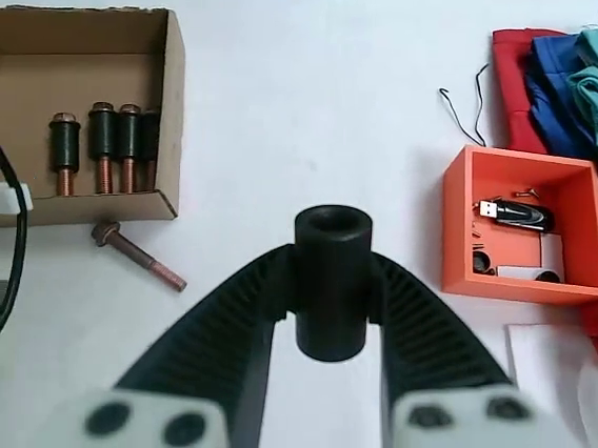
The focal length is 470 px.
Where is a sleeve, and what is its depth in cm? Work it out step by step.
Location: (332, 306)
Edges: (291, 283), (380, 283)
Span in the image = 380 − 291 = 89 px
Real span ≈ 2.5 cm
Depth = focal length × real span ÷ span in the image = 470 × 2.5 ÷ 89 = 13.2 cm
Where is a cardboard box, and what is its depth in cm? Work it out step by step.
Location: (170, 81)
Edges: (92, 8), (92, 220)
Span in the image = 220 − 8 = 212 px
Real span ≈ 16.2 cm
Depth = focal length × real span ÷ span in the image = 470 × 16.2 ÷ 212 = 35.9 cm
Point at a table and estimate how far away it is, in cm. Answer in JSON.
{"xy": [317, 101], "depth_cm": 40.9}
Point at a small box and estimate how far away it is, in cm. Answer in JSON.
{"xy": [455, 228], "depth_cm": 35.0}
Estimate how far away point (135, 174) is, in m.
0.36
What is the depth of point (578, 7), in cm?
47.8
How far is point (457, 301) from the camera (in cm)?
35.7
